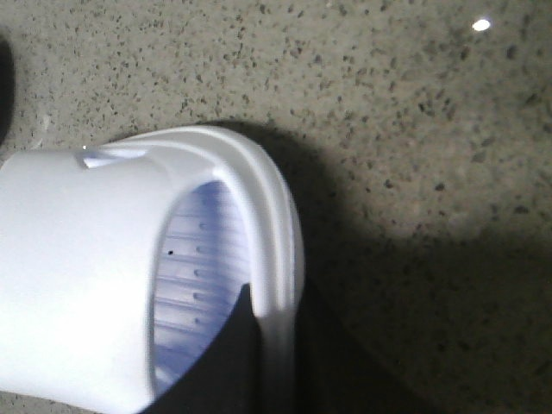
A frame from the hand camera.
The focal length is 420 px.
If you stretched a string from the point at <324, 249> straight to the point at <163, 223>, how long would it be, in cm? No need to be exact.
approximately 5 cm

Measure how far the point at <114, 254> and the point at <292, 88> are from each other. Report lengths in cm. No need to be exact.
approximately 8 cm

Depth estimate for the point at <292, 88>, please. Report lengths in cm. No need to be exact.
approximately 14 cm

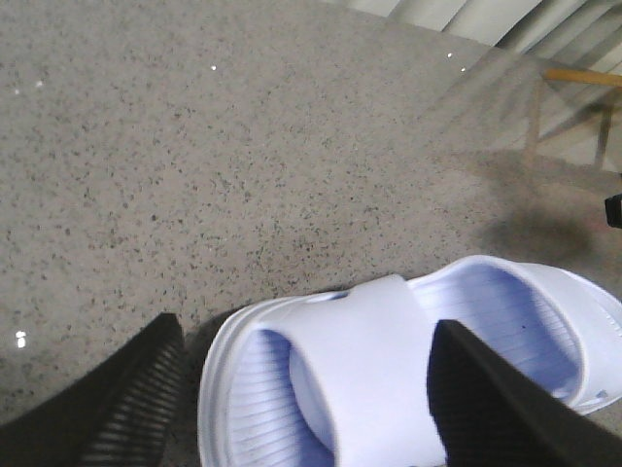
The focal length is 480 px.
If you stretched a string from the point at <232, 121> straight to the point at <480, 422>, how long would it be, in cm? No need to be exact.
approximately 28 cm

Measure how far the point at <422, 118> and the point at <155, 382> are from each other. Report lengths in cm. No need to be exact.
approximately 47 cm

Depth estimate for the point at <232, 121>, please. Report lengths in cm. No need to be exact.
approximately 33 cm

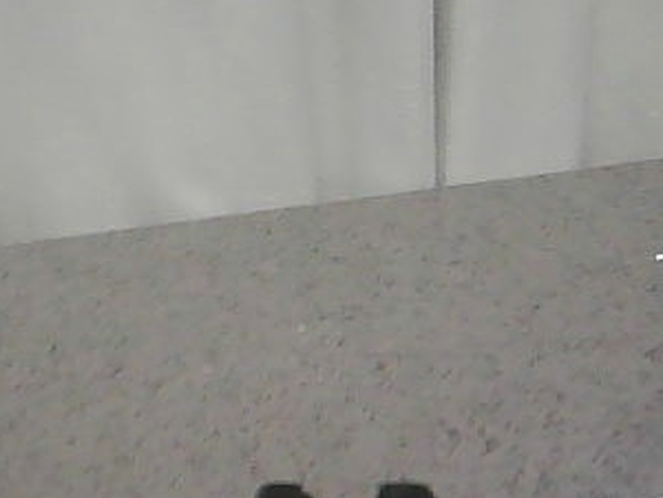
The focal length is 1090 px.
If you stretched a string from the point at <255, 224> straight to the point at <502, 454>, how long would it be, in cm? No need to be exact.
approximately 22 cm

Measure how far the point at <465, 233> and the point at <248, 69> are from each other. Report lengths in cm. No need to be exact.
approximately 14 cm

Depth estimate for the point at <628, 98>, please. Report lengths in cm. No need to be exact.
approximately 66 cm

